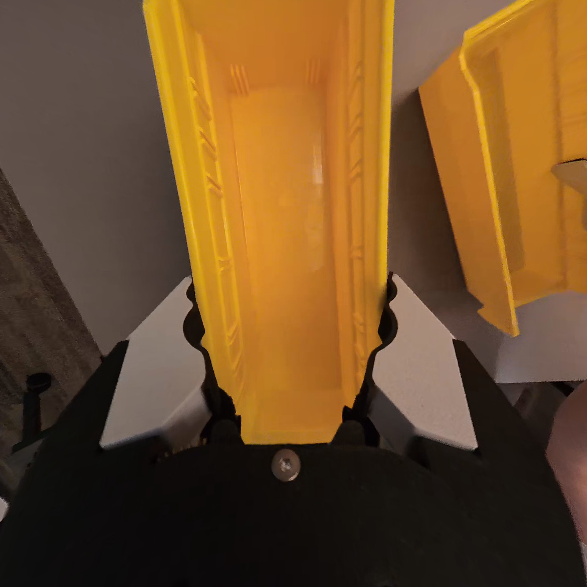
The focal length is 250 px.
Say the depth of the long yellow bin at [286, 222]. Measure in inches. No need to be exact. I'd estimate 9 inches.
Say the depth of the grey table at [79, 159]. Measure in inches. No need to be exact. I'd estimate 11 inches.
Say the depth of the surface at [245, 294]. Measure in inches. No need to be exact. I'd estimate 8 inches.
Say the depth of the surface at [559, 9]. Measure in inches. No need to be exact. I'd estimate 8 inches.
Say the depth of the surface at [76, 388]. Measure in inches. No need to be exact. I'd estimate 59 inches.
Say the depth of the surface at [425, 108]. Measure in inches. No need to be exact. I'd estimate 10 inches.
